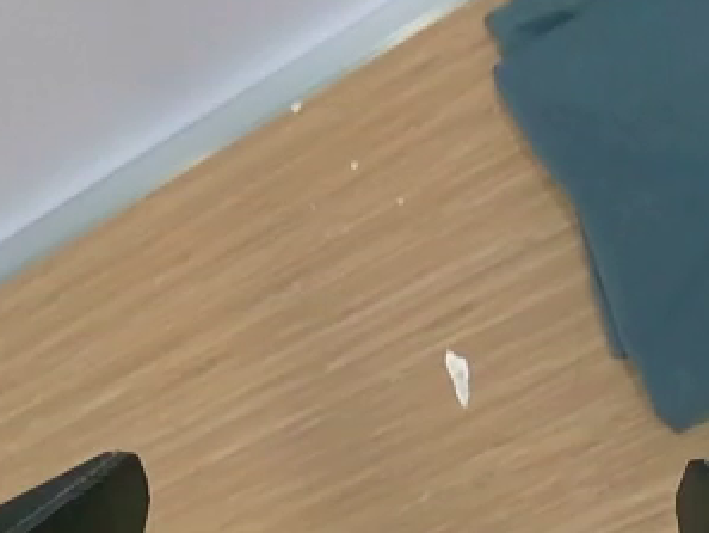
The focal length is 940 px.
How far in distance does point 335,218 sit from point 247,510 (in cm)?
16.3

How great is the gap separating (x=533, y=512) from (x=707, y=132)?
18.7 cm

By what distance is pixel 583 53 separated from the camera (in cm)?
44.8

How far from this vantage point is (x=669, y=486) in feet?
1.298

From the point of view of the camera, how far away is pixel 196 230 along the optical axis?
1.829 feet

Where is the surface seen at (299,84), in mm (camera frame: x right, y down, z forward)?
(-31, -103, 555)

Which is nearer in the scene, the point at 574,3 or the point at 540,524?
the point at 540,524

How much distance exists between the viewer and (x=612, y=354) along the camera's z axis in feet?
1.385

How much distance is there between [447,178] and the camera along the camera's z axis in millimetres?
491

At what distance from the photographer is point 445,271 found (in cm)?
47.7

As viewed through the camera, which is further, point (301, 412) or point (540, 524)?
point (301, 412)

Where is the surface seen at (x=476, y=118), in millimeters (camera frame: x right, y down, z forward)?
(64, -76, 494)

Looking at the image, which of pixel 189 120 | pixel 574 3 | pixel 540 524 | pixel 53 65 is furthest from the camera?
pixel 189 120

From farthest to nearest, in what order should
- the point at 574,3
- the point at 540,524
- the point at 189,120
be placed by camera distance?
the point at 189,120 → the point at 574,3 → the point at 540,524

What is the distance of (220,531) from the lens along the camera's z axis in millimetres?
493

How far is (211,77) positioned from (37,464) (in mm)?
250

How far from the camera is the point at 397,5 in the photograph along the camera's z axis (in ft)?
1.763

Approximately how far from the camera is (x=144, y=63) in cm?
53.8

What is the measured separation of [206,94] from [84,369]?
0.178m

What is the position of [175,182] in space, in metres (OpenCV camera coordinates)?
(-0.106, -0.048, 0.574)

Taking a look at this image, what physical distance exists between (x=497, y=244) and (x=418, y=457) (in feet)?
0.370

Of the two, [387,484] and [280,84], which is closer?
[387,484]

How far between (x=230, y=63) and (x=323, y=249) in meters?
0.127
